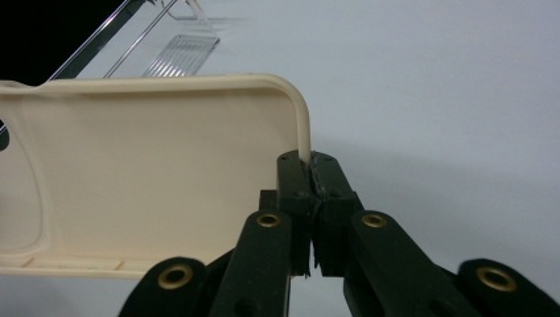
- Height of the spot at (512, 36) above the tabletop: 0.0 centimeters.
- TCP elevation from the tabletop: 8.9 centimeters.
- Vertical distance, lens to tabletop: 18.6 centimeters.
